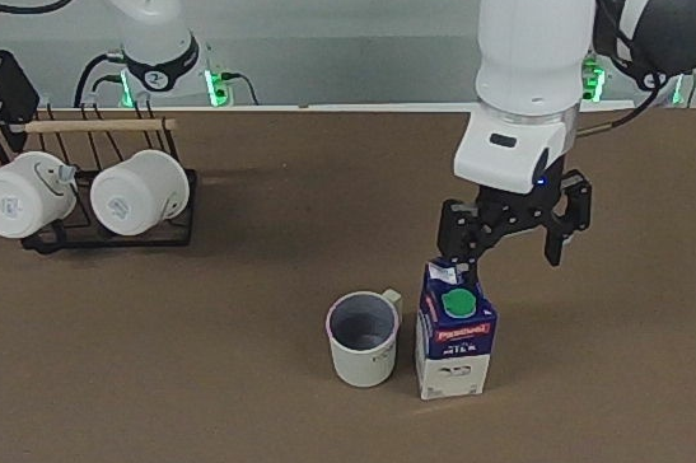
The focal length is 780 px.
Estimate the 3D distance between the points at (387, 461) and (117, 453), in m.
0.31
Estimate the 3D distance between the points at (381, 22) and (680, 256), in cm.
105.7
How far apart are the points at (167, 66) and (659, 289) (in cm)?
83.6
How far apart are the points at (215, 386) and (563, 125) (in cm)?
55.8
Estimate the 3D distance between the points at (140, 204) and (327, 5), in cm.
102.1
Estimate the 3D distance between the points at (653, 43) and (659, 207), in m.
0.56
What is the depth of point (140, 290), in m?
1.04
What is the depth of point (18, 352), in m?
0.98
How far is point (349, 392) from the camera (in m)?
0.96
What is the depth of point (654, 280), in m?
1.06
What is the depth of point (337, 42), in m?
1.90
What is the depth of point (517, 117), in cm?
61.6
